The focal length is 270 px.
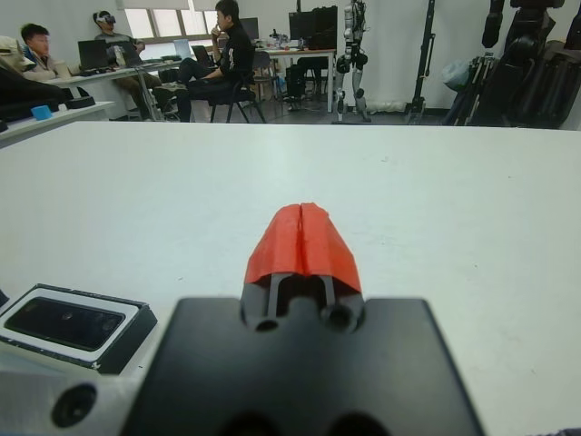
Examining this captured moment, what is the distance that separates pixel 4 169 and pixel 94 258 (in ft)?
1.53

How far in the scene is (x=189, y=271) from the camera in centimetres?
24.3

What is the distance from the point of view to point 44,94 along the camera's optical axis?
0.95m

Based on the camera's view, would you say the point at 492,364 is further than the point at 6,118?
No

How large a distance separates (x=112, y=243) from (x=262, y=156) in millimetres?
279

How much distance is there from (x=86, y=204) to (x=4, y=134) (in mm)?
754

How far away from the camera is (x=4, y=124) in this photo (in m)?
0.80

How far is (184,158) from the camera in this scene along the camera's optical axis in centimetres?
49.2

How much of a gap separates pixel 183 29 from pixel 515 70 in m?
3.95

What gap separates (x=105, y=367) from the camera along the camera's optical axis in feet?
0.53

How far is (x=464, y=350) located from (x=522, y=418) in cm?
4.2

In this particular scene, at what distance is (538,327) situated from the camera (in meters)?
0.18

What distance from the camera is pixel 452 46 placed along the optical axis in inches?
92.04

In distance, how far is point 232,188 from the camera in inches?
14.92

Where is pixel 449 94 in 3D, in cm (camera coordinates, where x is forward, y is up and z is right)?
(258.8, 134.8, 144.4)

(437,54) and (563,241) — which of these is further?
(437,54)

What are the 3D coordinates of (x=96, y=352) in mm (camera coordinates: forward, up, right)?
(161, -70, -121)

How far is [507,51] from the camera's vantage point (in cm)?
125.5

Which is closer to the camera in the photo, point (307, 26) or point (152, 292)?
point (152, 292)

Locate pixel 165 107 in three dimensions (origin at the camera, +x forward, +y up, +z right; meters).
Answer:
(2.610, 1.234, -1.291)

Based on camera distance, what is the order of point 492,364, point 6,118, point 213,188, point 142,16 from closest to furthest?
point 492,364 → point 213,188 → point 6,118 → point 142,16

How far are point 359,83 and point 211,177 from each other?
8.359 feet

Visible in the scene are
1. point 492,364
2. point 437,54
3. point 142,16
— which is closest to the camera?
point 492,364
